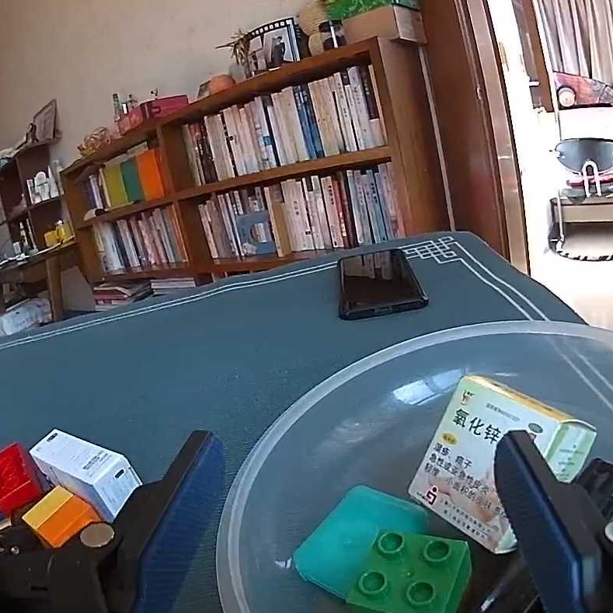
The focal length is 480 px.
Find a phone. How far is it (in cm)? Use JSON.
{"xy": [377, 283], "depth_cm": 46.2}
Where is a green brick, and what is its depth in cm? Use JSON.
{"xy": [408, 587], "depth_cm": 12.9}
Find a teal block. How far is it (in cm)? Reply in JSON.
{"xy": [330, 556], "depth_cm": 17.0}
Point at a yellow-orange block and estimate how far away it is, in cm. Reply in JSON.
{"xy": [58, 514], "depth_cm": 18.7}
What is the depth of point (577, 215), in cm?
288.1
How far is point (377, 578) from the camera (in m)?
0.133
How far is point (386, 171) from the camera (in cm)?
114.1
